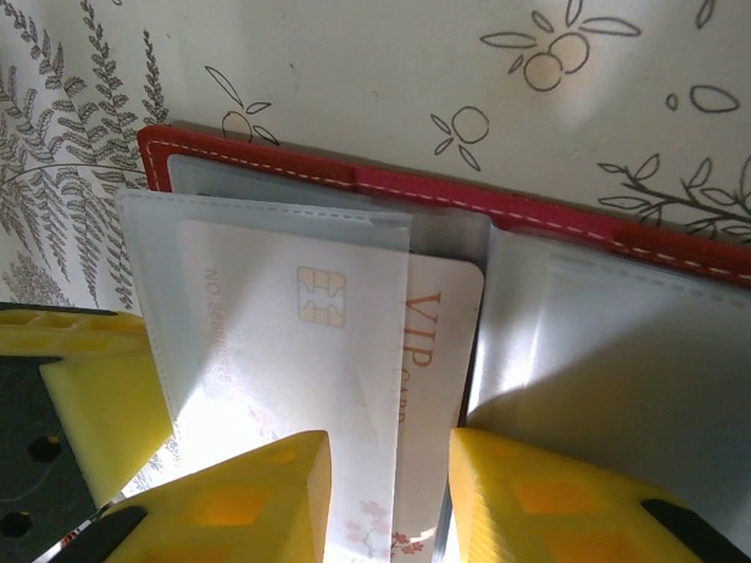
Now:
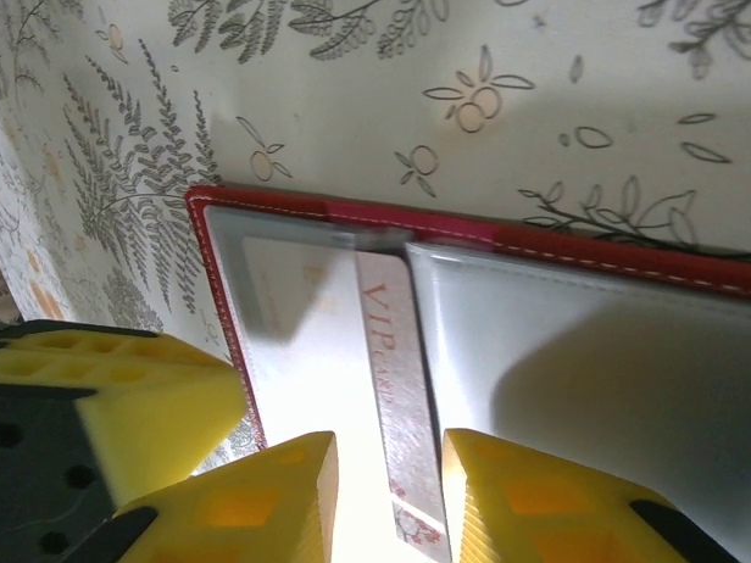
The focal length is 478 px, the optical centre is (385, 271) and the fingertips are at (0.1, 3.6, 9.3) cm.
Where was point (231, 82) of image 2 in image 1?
[199, 20]
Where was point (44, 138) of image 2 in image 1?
out of view
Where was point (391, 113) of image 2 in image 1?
[431, 65]
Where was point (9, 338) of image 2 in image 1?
out of view
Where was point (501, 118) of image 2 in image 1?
[587, 73]
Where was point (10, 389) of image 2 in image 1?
out of view
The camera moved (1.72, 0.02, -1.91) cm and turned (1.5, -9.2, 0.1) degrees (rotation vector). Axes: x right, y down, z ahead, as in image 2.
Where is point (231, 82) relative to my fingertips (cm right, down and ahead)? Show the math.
Match in image 1: (199, 20)
Lens distortion: small
Corrected for the turn = (199, 20) rotated by (-1.5, 9.2, -0.1) degrees = (284, 47)
Disparity in x = 284 - 231 = 53 px
Pixels from centre = 284 - 385 = -101 px
Depth = (focal length * move right - pixels from centre * move ahead) / disparity = (478 * 1.72 - (-101) * (-1.91)) / 53 = (822.16 - 192.91) / 53 = 629.25 / 53 = 11.9 cm
Right of the camera = (x - centre x) * depth / focal length = (231 - 385) * 11.9 / 478 = -3.8 cm
Down from the camera = (y - centre y) * depth / focal length = (82 - 271) * 11.9 / 478 = -4.7 cm
From the fingertips = (right, down, depth) - fingertips = (-3.8, -4.7, 11.9) - (0.1, 3.6, 9.3) = (-3.9, -8.3, 2.6) cm
If I closed now, would that point be between the fingertips? no
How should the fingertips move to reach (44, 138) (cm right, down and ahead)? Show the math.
Match in image 1: out of view, so can't triangulate
Estimated depth ~ 23.2 cm
Right of the camera ~ -16.8 cm
Down from the camera ~ -6.6 cm
From the fingertips = (right, down, depth) - fingertips = (-16.8, -6.6, 23.2) - (0.1, 3.6, 9.3) = (-16.9, -10.2, 13.9) cm
If I closed now, would that point be between the fingertips? no
